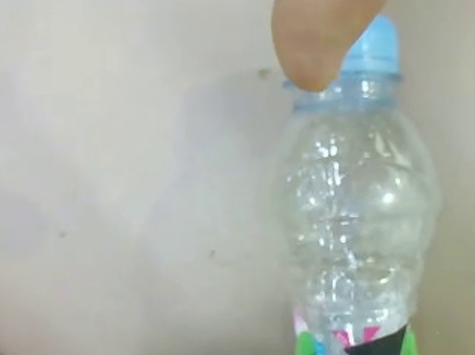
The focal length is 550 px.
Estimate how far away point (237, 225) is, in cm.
17.9
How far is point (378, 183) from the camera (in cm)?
13.3
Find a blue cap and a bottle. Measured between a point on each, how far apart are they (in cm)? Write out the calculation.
Blue cap: at (373, 53), depth: about 13.9 cm
Bottle: at (357, 190), depth: about 13.3 cm
Difference across the image: about 3.7 cm
Depth difference = 13.9 - 13.3 = 0.6 cm
Distance = sqrt(difference across the image^2 + depth difference^2) = sqrt(3.7^2 + 0.6^2) = 3.7 cm
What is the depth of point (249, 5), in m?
0.170
